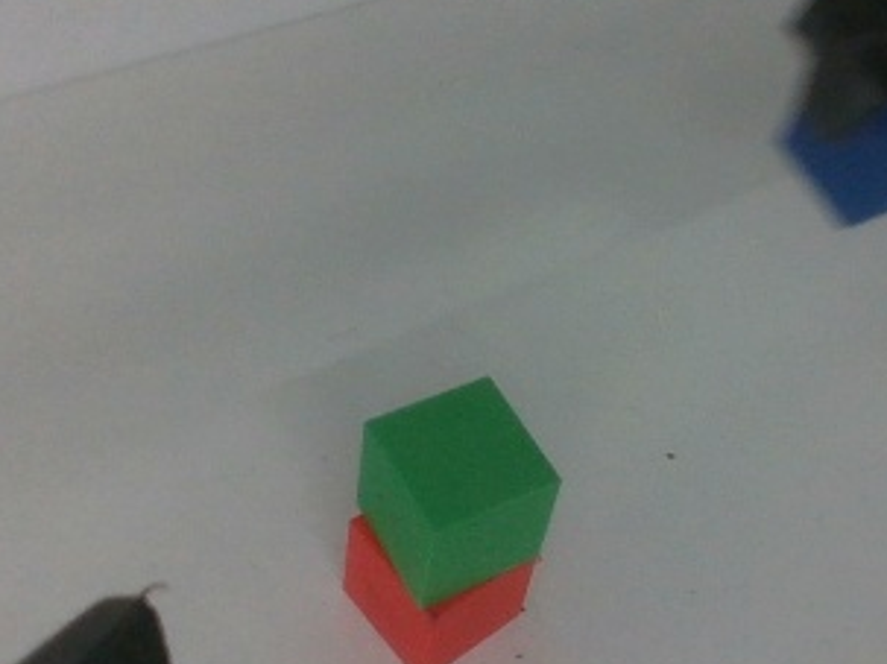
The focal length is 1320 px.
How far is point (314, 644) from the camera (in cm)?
50.9
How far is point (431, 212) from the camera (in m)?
0.68
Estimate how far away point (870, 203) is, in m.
0.48
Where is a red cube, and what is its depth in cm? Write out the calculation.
Position in the image: (431, 633)
Edge pixels: (346, 586), (501, 628)
Size in the image = sqrt((501 - 346)^2 + (628 - 586)^2) = 161 px
Real size: about 6.2 cm
Depth = focal length * real size / size in the image = 1320 * 6.2 / 161 = 50.8 cm
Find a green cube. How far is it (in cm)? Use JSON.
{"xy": [458, 478], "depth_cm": 43.7}
